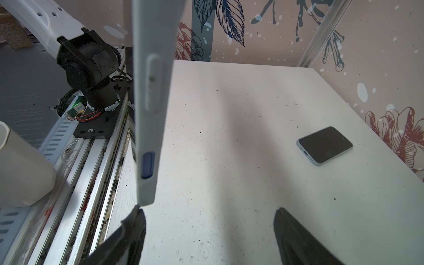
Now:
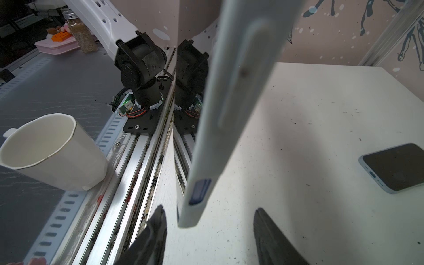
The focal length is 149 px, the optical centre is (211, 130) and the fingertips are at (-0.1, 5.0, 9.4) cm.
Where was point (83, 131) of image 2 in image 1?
[22, 139]
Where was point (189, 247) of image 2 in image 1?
[154, 240]
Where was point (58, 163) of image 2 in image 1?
out of view
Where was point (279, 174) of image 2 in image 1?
[236, 161]
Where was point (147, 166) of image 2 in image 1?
[105, 170]
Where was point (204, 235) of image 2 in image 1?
[169, 226]
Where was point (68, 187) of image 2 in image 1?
[5, 204]
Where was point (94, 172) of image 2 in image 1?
[38, 183]
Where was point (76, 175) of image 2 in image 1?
[15, 188]
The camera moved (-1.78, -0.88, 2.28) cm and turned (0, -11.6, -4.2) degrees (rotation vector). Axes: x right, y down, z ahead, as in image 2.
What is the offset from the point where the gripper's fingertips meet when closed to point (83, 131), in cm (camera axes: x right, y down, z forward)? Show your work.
Same point in image 1: (22, 139)
Lens distortion: small
With the camera's turn undone = (22, 139) rotated by (0, 11.6, 4.2) degrees = (85, 127)
Shift in y = 127 - 131 = -4 px, too small to triangulate
Depth by eye ~ 22.6 cm
Right of the camera = (x - centre x) * depth / focal length = (83 - 211) * 22.6 / 149 = -19.4 cm
Down from the camera = (y - centre y) * depth / focal length = (131 - 130) * 22.6 / 149 = 0.2 cm
Offset = (right, down, depth) - fingertips = (-19.4, 0.2, 22.6) - (-0.1, 5.0, 9.4) = (-19.3, -4.8, 13.2) cm
Between the fingers? no
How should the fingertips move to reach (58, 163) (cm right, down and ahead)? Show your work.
Same point in image 1: out of view, so can't triangulate
Depth by eye ~ 19.3 cm
Right of the camera ~ -19.9 cm
Down from the camera ~ 4.1 cm
Offset = (right, down, depth) - fingertips = (-19.9, 4.1, 19.3) - (-0.1, 5.0, 9.4) = (-19.8, -0.9, 9.9) cm
Between the fingers? no
